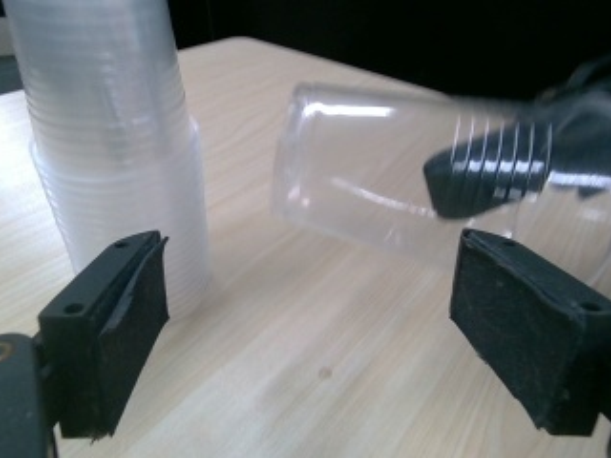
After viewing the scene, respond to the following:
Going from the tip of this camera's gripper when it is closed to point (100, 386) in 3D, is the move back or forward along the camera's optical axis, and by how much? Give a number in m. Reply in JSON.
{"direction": "back", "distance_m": 0.047}

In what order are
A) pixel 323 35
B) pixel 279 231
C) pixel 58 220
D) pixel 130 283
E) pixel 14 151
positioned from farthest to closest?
pixel 323 35 > pixel 14 151 > pixel 279 231 > pixel 58 220 > pixel 130 283

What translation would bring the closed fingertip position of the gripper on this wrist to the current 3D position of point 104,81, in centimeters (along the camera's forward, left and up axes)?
(2.5, 7.0, 5.9)

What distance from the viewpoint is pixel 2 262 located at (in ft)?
0.766

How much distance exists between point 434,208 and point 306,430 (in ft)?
0.358

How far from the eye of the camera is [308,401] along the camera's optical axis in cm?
19.0

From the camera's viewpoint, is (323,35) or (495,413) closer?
(495,413)

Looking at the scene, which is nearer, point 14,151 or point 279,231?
point 279,231

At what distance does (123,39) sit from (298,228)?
6.80 inches

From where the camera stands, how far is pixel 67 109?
0.141 meters

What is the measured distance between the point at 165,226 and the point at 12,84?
1.115m

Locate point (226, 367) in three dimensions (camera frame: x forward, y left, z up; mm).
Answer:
(198, 39, -67)

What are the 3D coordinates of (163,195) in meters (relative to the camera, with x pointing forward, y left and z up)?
(0.170, 0.060, 0.014)

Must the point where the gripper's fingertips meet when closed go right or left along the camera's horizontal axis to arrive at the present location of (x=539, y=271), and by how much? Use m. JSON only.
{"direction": "right", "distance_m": 0.044}

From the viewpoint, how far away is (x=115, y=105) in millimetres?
144

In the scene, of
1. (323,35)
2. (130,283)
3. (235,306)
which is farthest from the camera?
(323,35)

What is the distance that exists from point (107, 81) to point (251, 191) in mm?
179

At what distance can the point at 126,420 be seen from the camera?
172 mm

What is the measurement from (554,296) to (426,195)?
0.104 metres

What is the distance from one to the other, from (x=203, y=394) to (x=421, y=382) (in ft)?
0.340

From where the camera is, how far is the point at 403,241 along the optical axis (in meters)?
0.285

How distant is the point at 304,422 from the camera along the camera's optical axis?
0.182 meters

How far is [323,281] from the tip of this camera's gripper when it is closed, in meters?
0.139

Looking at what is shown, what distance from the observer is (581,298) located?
7.3 cm

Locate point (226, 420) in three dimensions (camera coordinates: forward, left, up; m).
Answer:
(0.178, 0.035, -0.084)

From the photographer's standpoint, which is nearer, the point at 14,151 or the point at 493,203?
the point at 493,203

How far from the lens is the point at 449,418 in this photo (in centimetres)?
19.2
